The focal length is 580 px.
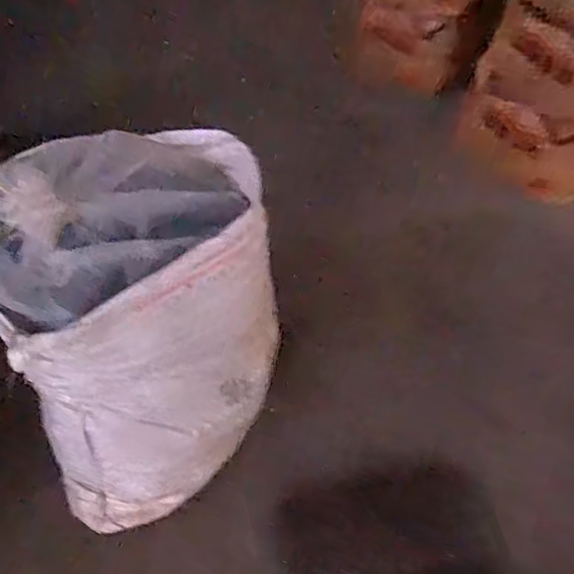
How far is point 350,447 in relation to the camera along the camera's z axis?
4.926 ft

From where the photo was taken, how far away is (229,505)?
1.528 metres

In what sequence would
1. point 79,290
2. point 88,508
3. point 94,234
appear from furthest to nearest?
1. point 88,508
2. point 94,234
3. point 79,290

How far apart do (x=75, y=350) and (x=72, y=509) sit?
48.2cm

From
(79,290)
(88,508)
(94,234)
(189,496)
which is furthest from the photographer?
(189,496)

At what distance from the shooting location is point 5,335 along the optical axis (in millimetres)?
1058

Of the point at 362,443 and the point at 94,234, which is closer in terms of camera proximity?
the point at 94,234

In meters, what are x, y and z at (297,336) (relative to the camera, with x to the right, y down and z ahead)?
(0.029, 0.134, 1.601)

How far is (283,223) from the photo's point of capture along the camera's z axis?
160.1 centimetres

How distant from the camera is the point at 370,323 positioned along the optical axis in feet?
5.113

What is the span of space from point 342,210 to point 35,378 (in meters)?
0.866

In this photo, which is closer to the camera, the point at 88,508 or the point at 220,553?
the point at 88,508

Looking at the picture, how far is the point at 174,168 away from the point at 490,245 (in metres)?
0.726

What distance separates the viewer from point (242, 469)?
1541 mm

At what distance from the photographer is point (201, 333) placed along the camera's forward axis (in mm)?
1239

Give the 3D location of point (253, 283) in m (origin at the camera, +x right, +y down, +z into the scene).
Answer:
(-0.073, -0.007, 1.295)

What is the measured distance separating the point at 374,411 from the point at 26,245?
929mm

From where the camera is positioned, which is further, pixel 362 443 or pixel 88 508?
pixel 362 443

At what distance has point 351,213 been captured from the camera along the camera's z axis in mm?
1566

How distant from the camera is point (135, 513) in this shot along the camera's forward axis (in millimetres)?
1401

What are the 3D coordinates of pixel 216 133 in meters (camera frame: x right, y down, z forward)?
(-0.168, -0.353, 1.421)

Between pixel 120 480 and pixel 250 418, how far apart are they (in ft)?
1.225

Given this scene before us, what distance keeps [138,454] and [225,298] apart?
0.437 metres
